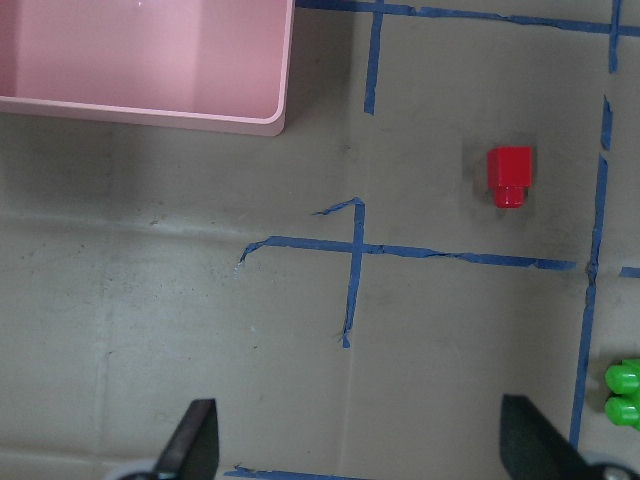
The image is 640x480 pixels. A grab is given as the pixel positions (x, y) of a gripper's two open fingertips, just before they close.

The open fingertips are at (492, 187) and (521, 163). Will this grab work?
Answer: No

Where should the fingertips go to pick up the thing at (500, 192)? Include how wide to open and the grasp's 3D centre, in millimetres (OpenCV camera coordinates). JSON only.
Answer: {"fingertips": [[473, 204], [539, 146]], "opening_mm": 86, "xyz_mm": [181, -63, 457]}

